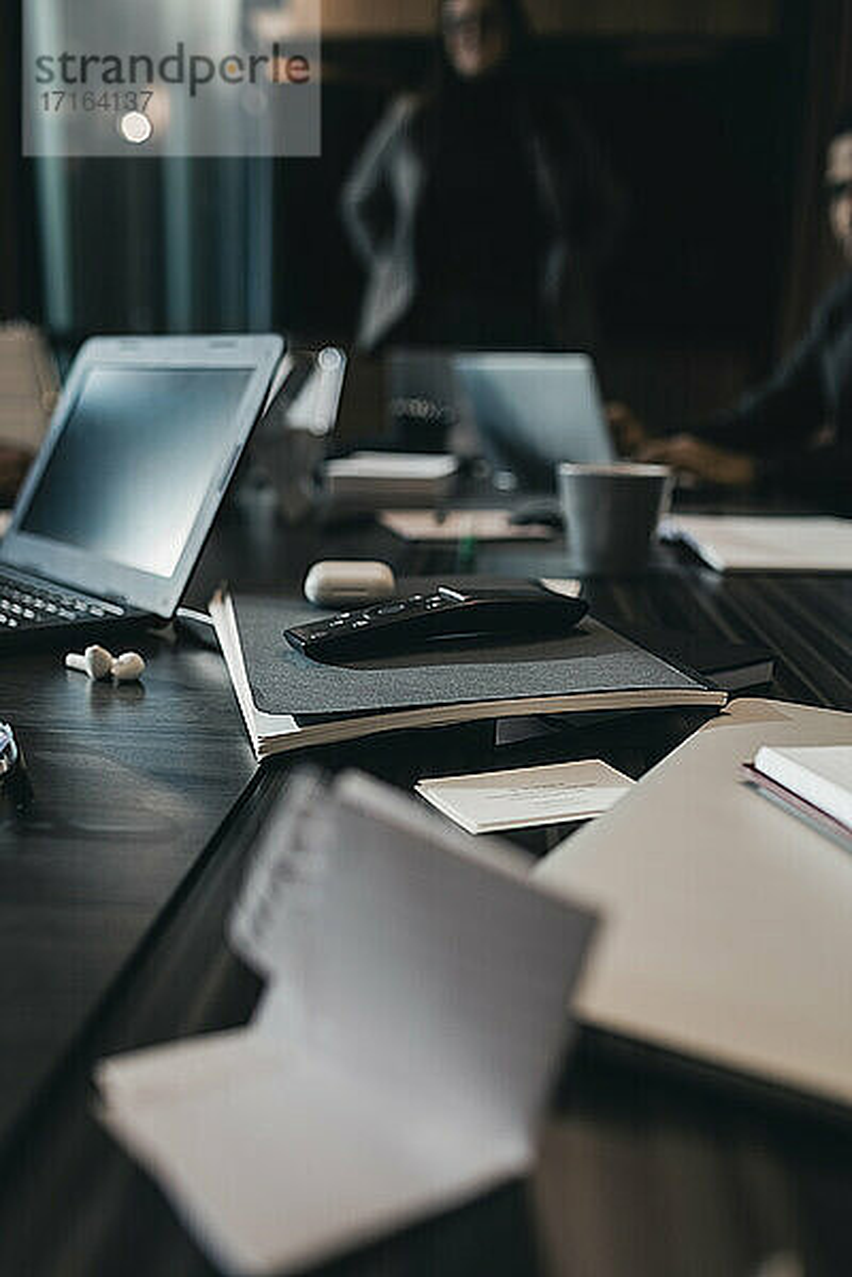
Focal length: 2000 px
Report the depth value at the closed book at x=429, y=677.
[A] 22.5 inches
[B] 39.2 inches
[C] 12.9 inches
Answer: B
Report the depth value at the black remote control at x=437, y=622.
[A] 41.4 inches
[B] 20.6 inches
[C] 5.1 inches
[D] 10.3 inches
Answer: A
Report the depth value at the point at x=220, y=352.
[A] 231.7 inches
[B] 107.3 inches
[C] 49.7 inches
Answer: C
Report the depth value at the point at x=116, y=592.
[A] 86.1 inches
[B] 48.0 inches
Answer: B
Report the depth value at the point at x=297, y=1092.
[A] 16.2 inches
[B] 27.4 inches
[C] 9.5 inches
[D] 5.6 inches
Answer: B
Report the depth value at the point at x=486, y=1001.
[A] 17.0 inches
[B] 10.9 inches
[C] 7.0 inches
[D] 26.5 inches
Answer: D
